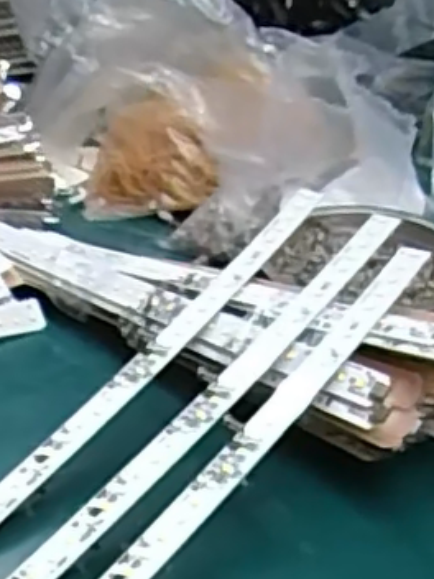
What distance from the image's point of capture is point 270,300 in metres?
0.45

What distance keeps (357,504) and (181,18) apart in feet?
1.39

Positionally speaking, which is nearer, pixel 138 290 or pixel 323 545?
pixel 323 545

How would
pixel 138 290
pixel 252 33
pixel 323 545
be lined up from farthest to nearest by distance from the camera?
pixel 252 33 > pixel 138 290 > pixel 323 545

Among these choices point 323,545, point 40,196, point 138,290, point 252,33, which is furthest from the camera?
point 252,33

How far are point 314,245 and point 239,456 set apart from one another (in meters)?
0.21

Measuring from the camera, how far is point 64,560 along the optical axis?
35.0cm

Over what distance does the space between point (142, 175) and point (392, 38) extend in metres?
0.40

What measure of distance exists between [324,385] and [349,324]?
0.03 meters

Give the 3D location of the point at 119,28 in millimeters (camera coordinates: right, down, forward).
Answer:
(-73, -195, 716)

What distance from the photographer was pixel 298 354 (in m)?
0.42

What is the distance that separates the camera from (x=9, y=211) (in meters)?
0.58

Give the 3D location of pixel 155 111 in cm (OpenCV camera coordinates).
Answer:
(-4.3, -12.3, 65.5)

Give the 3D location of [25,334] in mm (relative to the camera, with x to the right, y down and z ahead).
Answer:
(-106, 26, 510)

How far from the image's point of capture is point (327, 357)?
0.41 meters

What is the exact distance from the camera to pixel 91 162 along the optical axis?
739 mm

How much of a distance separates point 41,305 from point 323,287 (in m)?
0.17

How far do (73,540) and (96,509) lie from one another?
0.02 m

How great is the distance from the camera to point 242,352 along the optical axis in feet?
1.42

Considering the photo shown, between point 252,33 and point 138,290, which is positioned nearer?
point 138,290

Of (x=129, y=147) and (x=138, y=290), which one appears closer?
(x=138, y=290)

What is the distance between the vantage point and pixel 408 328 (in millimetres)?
406

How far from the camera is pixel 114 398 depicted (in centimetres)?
41.9
